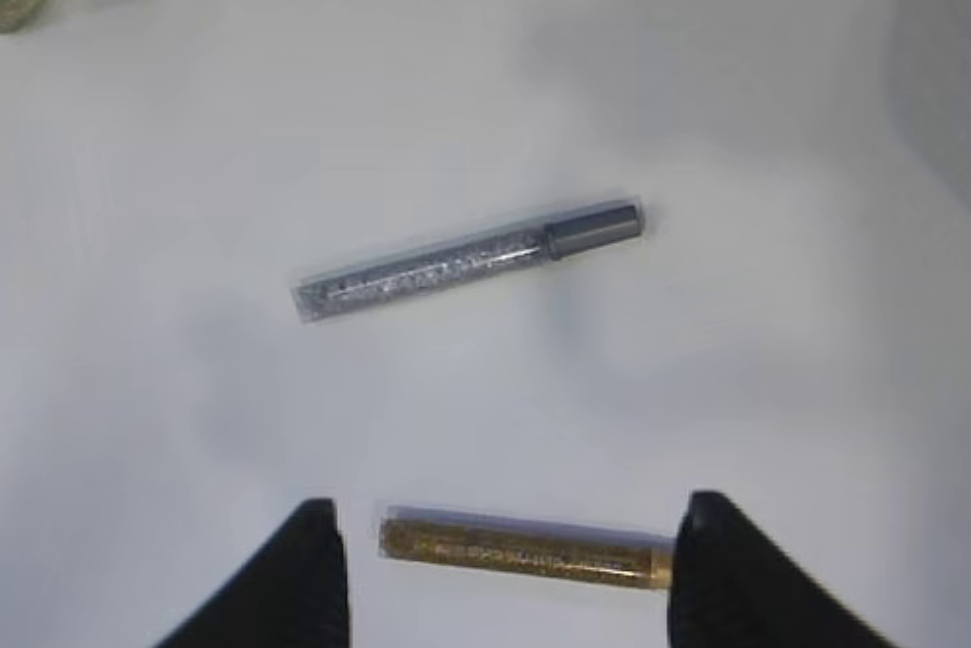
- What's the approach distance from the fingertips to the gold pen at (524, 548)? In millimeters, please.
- About 177 millimeters.
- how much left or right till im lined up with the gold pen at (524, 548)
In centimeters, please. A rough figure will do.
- 1 centimeter right.
